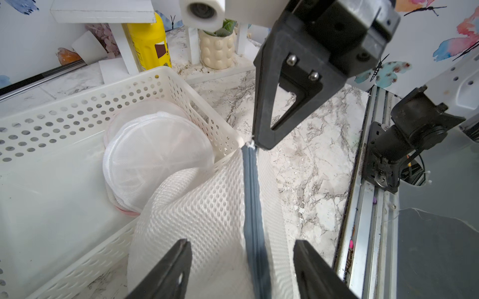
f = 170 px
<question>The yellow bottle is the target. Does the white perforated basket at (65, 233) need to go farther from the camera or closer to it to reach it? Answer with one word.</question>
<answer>farther</answer>
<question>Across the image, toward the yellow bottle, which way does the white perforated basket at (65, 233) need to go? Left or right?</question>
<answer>right</answer>
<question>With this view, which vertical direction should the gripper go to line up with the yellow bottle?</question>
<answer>up</answer>
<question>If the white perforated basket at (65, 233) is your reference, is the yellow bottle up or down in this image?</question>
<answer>up</answer>
